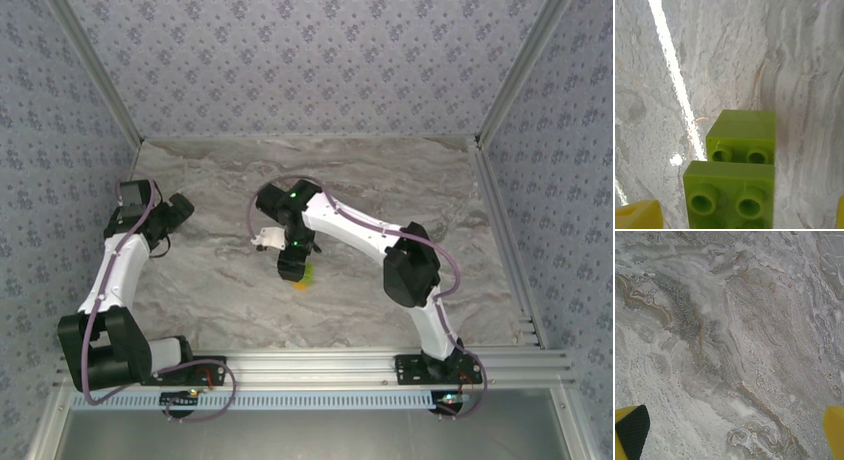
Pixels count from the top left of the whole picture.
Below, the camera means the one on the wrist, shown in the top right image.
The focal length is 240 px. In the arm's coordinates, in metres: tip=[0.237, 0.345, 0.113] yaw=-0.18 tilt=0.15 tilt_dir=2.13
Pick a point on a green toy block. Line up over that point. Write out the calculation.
Green toy block: at (731, 203)
Going straight down, the gripper lands at: (748, 208)
Error right in the picture ≈ -0.006 m
Error up in the picture ≈ 0.009 m
Picture right, in the arm's axes = (cos(yaw), sin(yaw)) = (cos(-0.18), sin(-0.18)) = (0.984, -0.179)
Picture up, in the arm's axes = (-sin(yaw), cos(yaw)) = (0.179, 0.984)
Move = error right * picture right + error up * picture up = -0.006 * (0.984, -0.179) + 0.009 * (0.179, 0.984) = (-0.004, 0.010) m
Target = tip + move = (0.237, 0.345) + (-0.004, 0.010) = (0.233, 0.355) m
Length of the move = sqrt((-0.004)^2 + 0.010^2) = 0.011 m
Already lined up (within 0.02 m)? 0.011 < 0.02, so yes
